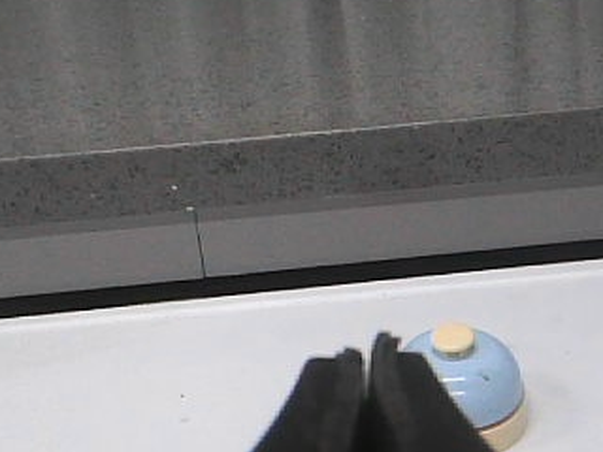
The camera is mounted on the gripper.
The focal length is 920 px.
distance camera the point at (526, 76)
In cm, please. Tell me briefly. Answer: Close to 55.5 centimetres.
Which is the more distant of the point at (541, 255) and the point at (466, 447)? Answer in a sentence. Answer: The point at (541, 255) is further.
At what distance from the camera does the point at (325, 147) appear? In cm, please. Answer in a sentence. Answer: I'd estimate 50.0 centimetres.
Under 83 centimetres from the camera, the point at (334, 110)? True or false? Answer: True
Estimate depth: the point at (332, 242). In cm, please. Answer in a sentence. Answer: The depth is 54.0 centimetres.
